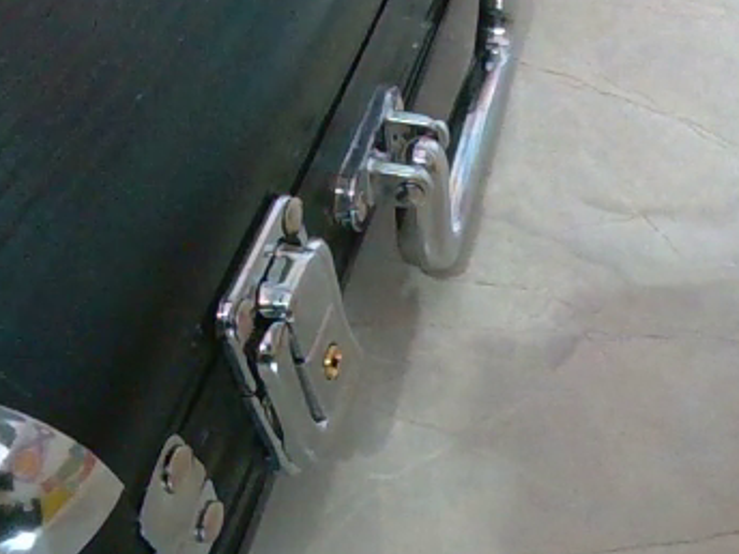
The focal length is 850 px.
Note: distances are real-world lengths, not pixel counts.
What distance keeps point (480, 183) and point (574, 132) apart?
3.3 centimetres

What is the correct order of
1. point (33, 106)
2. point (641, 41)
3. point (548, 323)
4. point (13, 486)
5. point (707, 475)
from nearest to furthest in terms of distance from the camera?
1. point (13, 486)
2. point (33, 106)
3. point (707, 475)
4. point (548, 323)
5. point (641, 41)

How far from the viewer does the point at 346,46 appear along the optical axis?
153 mm

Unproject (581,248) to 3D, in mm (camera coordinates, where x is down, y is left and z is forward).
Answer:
(-7, -50, 198)

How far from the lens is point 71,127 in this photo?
0.385 ft

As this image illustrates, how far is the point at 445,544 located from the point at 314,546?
0.02 metres

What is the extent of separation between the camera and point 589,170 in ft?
0.71

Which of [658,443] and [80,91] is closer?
[80,91]

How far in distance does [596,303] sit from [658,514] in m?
0.05

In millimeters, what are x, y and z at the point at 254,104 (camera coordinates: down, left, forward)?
(-25, 16, 129)

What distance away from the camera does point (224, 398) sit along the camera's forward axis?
4.44 inches

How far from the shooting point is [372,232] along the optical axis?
0.668 feet

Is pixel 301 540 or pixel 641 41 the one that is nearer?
pixel 301 540

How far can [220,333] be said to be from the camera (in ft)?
0.37

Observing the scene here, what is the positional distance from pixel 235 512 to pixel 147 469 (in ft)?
0.09

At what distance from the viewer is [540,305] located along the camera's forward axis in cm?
18.7

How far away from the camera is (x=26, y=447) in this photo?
0.279 feet

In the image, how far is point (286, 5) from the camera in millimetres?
143

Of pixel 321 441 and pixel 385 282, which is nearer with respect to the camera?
pixel 321 441

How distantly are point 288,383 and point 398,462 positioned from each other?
48 mm

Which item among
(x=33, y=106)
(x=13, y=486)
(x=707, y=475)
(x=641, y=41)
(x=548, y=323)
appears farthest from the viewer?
(x=641, y=41)

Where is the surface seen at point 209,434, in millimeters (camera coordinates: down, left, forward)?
(20, 20, 109)
